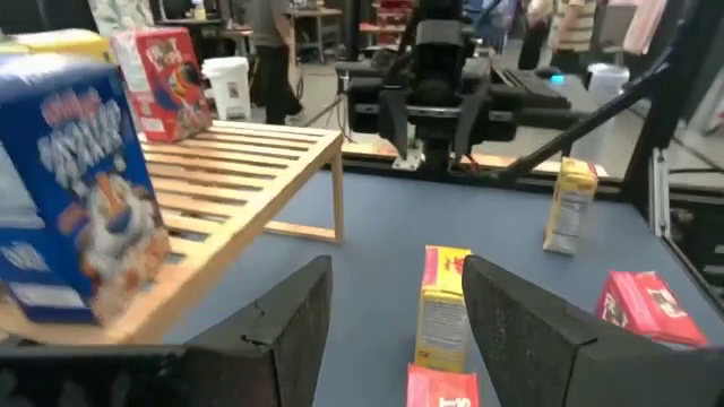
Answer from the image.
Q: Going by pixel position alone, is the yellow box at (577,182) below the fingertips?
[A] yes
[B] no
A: B
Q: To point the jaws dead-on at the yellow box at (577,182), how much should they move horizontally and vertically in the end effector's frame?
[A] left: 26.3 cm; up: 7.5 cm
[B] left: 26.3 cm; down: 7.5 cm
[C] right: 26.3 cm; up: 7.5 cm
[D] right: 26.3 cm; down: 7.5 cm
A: D
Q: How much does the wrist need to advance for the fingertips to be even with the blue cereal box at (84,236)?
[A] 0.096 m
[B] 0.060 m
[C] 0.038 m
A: B
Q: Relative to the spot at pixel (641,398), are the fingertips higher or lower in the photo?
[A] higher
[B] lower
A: A
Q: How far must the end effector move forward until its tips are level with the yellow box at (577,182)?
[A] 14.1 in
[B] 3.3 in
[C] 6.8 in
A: A
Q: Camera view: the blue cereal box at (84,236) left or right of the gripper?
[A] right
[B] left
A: B
